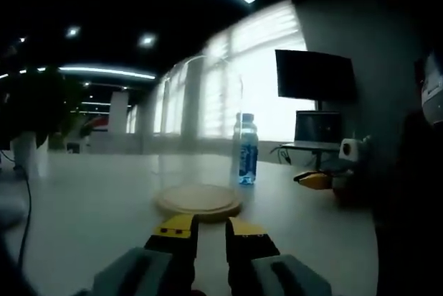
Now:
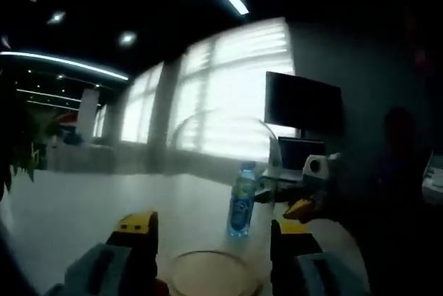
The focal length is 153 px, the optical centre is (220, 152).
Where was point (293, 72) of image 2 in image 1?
[304, 49]
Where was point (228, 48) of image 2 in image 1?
[244, 36]
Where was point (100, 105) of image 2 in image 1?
[131, 106]
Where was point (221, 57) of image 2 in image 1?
[239, 46]
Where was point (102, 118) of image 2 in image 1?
[133, 117]
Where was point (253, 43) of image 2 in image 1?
[265, 28]
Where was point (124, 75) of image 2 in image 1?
[150, 74]
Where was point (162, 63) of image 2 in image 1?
[186, 59]
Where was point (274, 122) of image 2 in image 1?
[286, 95]
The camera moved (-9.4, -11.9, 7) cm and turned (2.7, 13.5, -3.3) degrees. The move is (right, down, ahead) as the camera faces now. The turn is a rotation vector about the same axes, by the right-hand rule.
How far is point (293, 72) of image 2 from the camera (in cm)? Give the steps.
Same point in image 1: (304, 49)
Lens distortion: too large to triangulate
Depth ≈ 121.2 cm
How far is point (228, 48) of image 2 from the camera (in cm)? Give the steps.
Same point in image 1: (244, 36)
Lens distortion: too large to triangulate
Depth ≈ 168.3 cm
